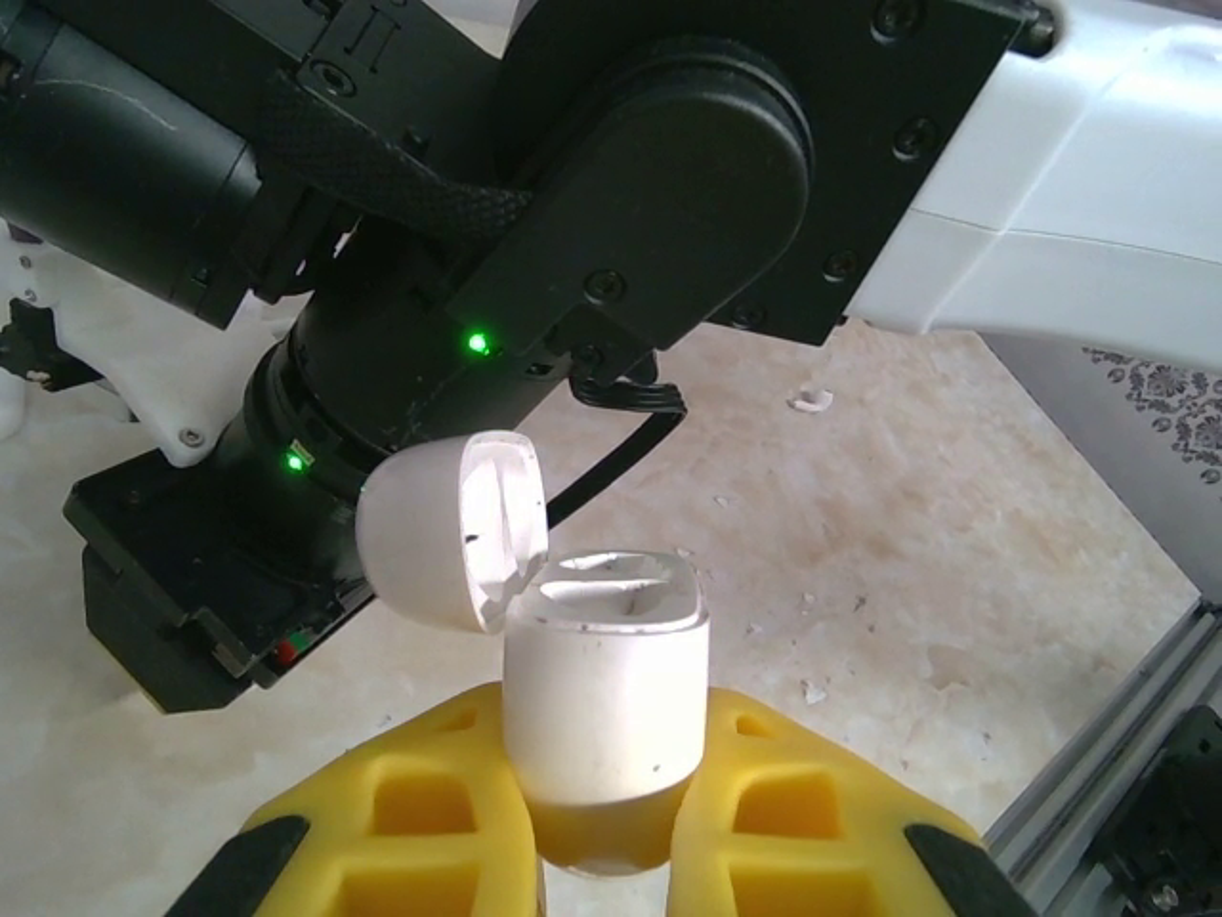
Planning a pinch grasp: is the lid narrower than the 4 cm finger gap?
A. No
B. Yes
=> B
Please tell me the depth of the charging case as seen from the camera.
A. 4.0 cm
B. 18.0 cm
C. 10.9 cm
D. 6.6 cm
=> D
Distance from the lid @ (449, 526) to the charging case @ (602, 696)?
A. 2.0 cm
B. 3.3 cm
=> A
